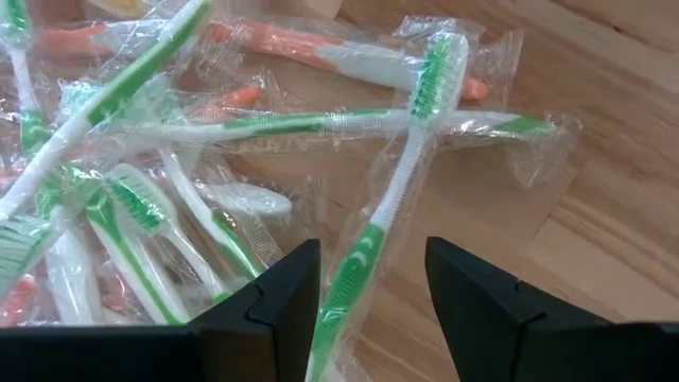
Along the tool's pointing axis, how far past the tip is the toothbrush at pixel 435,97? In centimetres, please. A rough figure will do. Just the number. 3
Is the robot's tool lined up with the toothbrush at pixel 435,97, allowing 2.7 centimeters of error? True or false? false
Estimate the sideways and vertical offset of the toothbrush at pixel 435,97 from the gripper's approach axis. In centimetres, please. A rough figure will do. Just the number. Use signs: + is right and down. 2, -4
